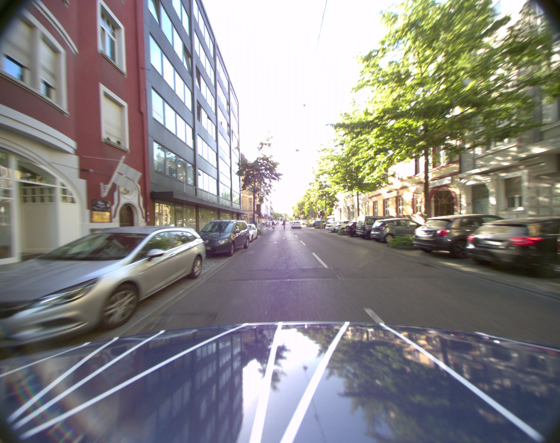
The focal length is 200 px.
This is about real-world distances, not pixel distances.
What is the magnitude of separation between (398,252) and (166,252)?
10064mm

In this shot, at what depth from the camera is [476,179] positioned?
12145mm

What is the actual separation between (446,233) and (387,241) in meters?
4.82

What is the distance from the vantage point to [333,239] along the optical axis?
675 inches

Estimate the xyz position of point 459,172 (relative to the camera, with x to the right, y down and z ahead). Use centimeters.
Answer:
(1251, -359, 1375)

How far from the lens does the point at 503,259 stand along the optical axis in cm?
515

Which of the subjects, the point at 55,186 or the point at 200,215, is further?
the point at 200,215

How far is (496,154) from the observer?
11.3m

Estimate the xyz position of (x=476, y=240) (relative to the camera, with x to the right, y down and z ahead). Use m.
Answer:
(5.90, 0.50, 5.94)

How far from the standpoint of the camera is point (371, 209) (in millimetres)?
27805

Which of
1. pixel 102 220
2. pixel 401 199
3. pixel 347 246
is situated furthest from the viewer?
pixel 401 199

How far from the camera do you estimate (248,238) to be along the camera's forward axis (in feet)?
40.5

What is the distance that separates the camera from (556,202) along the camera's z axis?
29.1 feet

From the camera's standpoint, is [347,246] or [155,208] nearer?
[155,208]

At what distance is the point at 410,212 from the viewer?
19.2 metres

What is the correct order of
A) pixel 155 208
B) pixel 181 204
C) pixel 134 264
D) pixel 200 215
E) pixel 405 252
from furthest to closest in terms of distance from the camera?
pixel 200 215, pixel 181 204, pixel 155 208, pixel 405 252, pixel 134 264

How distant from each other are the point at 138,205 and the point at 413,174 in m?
21.8

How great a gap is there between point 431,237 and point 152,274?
359 inches

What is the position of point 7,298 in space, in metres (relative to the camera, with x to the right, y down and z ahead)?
(-3.26, 0.89, 2.35)

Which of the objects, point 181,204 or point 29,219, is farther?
point 181,204

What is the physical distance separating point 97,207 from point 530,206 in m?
19.8

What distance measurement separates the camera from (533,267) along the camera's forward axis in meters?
4.63

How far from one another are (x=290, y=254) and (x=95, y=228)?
821 cm
